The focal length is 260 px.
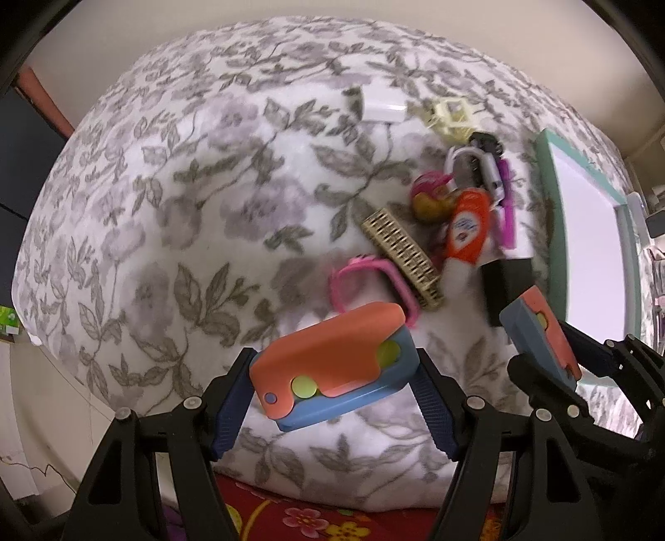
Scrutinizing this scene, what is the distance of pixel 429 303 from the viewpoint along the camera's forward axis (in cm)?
16.6

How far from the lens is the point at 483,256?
0.187 m

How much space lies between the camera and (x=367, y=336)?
10.0cm

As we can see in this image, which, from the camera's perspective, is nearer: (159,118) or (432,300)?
(432,300)

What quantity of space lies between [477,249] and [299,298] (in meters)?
0.126

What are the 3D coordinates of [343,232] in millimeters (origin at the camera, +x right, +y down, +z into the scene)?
(9, -40, 190)

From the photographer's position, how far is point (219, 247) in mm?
188

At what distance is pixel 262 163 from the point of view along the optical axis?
0.204 metres

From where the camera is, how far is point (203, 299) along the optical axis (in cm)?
18.0

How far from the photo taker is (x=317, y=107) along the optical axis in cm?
21.9

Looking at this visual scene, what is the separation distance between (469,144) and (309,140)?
15.0 centimetres

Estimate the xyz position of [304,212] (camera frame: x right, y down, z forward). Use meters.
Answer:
(-0.021, -0.058, 0.194)

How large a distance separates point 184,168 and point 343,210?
0.549 feet

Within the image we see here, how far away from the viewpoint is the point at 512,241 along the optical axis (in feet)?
0.581

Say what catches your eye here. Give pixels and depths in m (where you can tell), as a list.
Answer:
- orange-and-blue block toy (328, 362): 0.098 m
- pale yellow clip (451, 119): 0.193 m
- white box (380, 104): 0.192 m
- blanket (166, 208): 0.197 m
- red patterned rug (312, 516)

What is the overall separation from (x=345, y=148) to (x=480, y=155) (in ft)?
0.388

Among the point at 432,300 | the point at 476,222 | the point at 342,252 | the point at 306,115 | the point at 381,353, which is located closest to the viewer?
the point at 381,353

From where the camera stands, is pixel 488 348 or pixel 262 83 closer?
pixel 488 348
